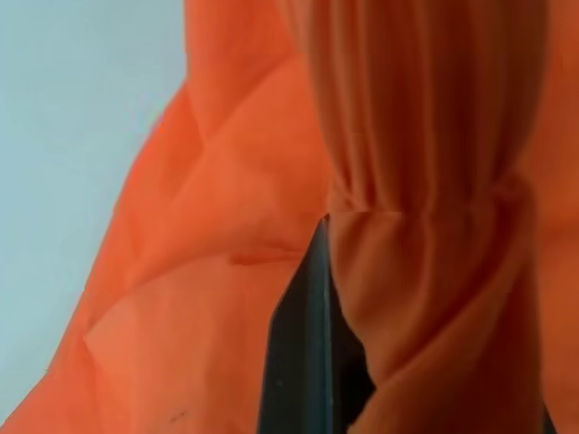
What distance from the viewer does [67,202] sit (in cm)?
25.3

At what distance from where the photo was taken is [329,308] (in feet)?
0.222

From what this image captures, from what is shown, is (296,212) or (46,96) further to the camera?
(46,96)

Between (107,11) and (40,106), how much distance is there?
6.2 centimetres

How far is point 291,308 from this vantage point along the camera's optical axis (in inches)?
2.76

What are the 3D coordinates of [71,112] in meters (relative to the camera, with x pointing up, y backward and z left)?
(0.054, -0.255, 0.111)

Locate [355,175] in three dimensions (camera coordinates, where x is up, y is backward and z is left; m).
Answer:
(0.006, -0.067, -0.009)

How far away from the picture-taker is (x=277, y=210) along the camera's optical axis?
11.4cm

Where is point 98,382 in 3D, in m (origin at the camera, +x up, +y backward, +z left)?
(-0.051, -0.157, 0.059)

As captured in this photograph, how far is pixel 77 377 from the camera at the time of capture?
16.6 centimetres

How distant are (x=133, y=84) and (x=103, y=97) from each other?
0.019 metres

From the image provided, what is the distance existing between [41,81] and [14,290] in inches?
4.36

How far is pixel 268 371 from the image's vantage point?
6.7 centimetres

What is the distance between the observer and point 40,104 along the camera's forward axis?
0.264 m

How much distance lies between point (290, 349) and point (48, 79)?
9.82 inches

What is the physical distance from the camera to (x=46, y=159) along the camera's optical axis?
0.260 m

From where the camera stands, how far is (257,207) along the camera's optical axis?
11.9cm
